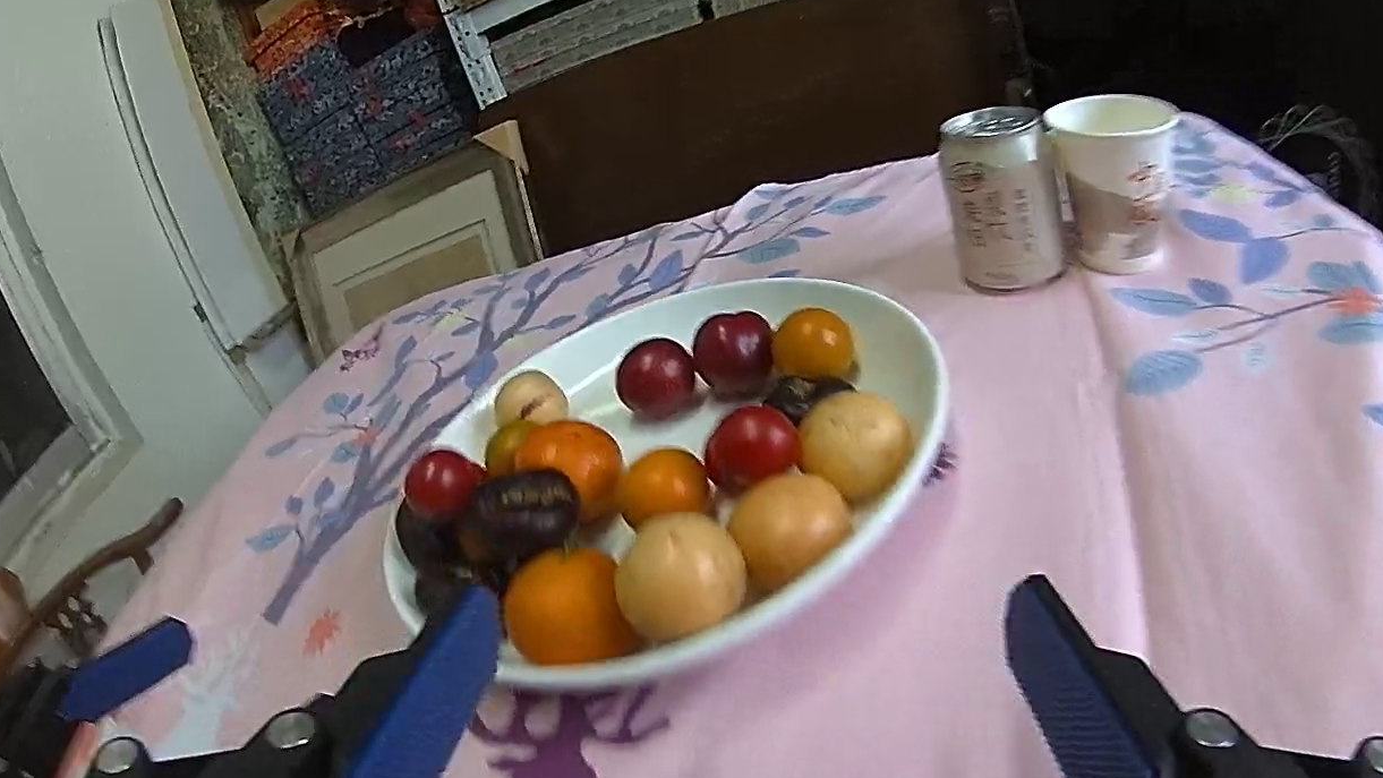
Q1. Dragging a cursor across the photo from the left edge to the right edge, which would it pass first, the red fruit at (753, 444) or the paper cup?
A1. the red fruit

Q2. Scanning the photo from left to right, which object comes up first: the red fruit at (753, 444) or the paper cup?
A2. the red fruit

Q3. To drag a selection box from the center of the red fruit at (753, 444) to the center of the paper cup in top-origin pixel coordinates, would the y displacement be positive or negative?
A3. negative

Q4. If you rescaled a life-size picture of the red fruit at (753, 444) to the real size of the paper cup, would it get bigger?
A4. yes

